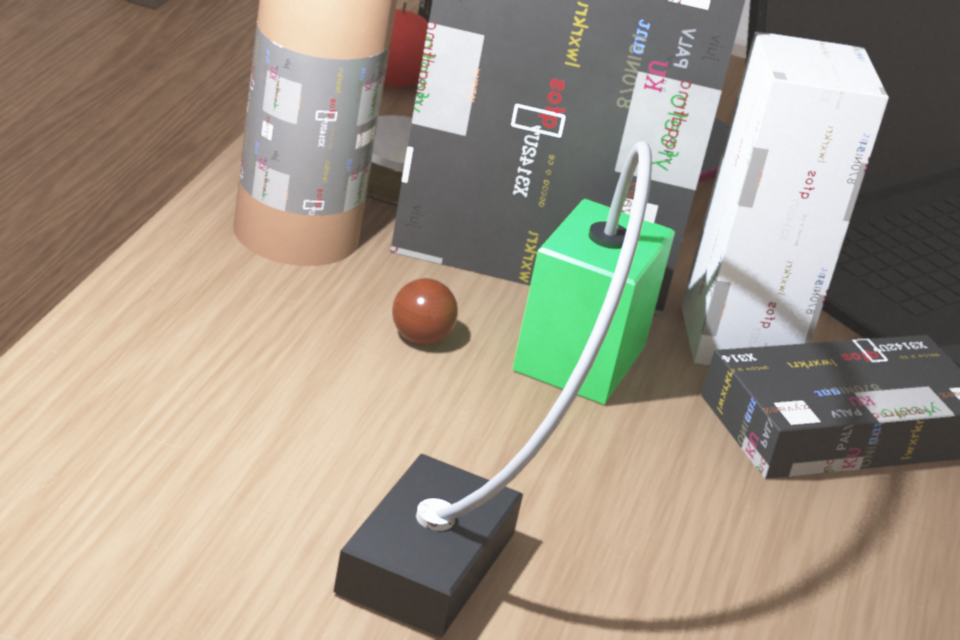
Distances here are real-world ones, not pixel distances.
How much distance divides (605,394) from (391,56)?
1.419 ft

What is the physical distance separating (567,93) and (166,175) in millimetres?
1838

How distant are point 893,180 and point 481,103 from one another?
415 millimetres

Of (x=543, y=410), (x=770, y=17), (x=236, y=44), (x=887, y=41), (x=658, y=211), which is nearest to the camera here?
(x=543, y=410)

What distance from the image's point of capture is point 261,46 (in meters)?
1.208

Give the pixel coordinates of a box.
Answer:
[838, 404]

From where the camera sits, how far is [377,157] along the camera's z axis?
4.426 ft

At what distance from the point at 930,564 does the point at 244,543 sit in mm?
406

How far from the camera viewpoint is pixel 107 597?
960mm

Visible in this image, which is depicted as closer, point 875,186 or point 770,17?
point 770,17

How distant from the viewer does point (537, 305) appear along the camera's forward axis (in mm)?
1174

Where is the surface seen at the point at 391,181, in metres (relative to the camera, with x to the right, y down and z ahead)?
(-0.064, -0.100, 1.350)

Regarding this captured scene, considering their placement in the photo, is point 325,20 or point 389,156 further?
point 389,156

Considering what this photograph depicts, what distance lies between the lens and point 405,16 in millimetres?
1507

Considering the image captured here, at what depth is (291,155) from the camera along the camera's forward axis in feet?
4.023

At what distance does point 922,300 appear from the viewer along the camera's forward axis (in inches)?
53.27

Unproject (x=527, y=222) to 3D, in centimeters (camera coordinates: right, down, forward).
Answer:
(3.2, -6.7, 127.5)

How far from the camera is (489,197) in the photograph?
1.270 metres
